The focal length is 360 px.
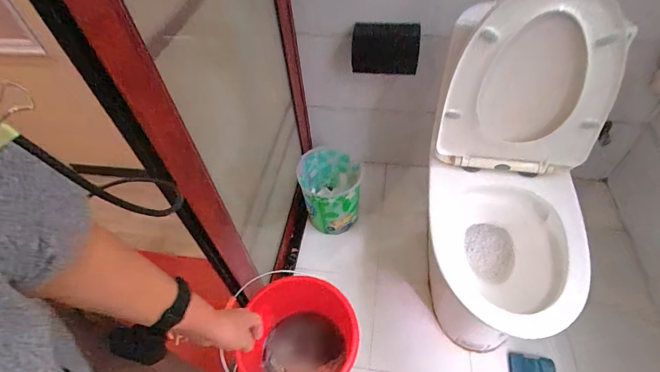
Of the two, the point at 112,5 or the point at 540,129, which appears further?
the point at 540,129

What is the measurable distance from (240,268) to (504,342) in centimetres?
83.4

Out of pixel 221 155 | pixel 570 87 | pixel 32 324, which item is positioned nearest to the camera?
pixel 32 324

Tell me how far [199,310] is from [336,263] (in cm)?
86.8

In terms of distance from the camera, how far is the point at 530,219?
1038mm

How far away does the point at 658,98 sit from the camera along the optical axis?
1.23 meters

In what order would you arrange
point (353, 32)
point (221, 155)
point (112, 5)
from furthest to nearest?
1. point (221, 155)
2. point (353, 32)
3. point (112, 5)

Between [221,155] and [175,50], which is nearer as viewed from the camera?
[175,50]

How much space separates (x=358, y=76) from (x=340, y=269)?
696 millimetres

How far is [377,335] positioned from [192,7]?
3.514 feet

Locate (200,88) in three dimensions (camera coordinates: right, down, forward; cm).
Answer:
(-40.4, -30.2, 112.0)

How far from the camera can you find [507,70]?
87.4 centimetres

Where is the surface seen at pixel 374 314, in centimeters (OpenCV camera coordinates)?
(14.8, 42.9, 120.2)

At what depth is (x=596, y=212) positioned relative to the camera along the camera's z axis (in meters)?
1.43

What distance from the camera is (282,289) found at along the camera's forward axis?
987 millimetres

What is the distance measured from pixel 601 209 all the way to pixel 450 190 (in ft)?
2.61

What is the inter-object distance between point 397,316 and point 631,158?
42.07 inches

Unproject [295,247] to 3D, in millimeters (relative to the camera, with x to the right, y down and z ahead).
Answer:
(-131, 231, 1359)

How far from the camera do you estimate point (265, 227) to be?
1419 mm

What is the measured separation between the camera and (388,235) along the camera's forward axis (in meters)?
1.58

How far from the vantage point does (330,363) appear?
100.5 cm

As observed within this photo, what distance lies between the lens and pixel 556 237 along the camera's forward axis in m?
1.01

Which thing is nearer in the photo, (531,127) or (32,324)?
(32,324)
